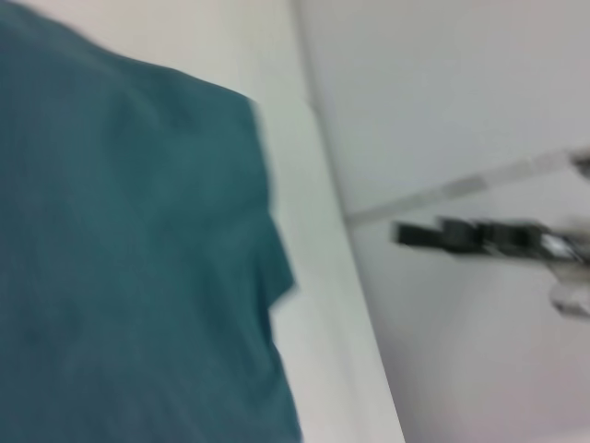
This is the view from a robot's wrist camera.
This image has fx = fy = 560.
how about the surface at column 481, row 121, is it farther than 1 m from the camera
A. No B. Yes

A

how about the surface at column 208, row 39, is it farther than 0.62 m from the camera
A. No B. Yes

A

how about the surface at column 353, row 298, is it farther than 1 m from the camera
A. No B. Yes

A

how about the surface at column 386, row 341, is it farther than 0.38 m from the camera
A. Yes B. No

A

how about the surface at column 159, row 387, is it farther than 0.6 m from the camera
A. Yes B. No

B

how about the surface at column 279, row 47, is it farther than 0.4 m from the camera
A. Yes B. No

A

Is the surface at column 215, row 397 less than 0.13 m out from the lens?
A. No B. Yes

A

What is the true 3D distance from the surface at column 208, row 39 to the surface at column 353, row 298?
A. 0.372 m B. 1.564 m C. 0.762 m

A

